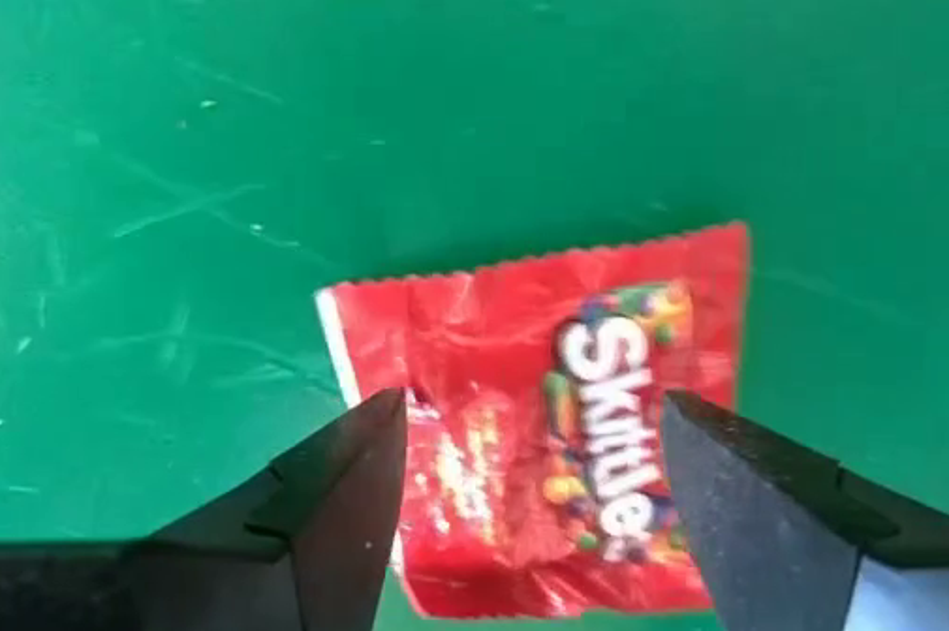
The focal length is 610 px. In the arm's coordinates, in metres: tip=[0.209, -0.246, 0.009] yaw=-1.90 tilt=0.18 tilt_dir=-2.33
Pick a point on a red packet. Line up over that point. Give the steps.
Red packet: at (560, 427)
Where the gripper would land: (534, 409)
Offset right in the picture ≈ 0.005 m
Offset up in the picture ≈ -0.005 m
Picture right, in the arm's axes = (cos(yaw), sin(yaw)) = (cos(-1.90), sin(-1.90)) = (-0.323, -0.946)
Picture up, in the arm's axes = (-sin(yaw), cos(yaw)) = (0.946, -0.323)
Move = offset right × picture right + offset up × picture up = 0.005 × (-0.323, -0.946) + (-0.005) × (0.946, -0.323) = (-0.006, -0.003) m
New position = tip + move = (0.209, -0.246) + (-0.006, -0.003) = (0.203, -0.249) m
Length of the move = √((-0.006)² + (-0.003)²) = 0.007 m
Already lined up (within 0.02 m)? 0.007 < 0.02, so yes
